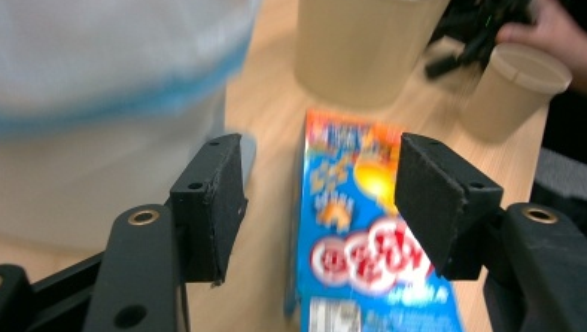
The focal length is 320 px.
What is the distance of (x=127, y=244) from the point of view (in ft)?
0.214

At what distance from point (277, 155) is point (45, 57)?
207 millimetres

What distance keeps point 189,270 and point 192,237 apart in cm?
1.0

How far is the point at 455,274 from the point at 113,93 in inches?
5.03

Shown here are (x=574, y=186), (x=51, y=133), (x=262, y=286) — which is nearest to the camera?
(x=51, y=133)

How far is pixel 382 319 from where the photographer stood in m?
0.161

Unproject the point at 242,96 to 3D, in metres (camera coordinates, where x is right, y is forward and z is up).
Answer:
(-0.055, 0.349, 0.075)

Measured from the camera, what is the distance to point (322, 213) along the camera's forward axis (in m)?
0.202

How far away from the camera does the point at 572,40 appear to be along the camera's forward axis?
374mm

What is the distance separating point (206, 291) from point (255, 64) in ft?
0.908

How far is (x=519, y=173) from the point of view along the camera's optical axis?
0.327 metres

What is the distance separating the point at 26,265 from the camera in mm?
200

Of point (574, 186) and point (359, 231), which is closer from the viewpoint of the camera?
point (359, 231)

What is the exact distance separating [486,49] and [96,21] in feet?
1.398

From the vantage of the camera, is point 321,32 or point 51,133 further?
point 321,32

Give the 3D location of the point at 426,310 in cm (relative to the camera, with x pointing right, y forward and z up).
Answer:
(6.9, 16.6, -7.5)

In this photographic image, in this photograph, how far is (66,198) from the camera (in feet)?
0.547

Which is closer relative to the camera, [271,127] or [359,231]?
[359,231]

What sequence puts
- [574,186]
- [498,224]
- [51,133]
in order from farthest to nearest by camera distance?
[574,186], [51,133], [498,224]

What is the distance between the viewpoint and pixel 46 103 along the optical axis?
10.9 centimetres

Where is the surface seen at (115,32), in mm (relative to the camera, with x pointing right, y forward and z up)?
(-60, 109, 45)

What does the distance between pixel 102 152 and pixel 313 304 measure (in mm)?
125

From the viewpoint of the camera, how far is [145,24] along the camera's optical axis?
0.378ft
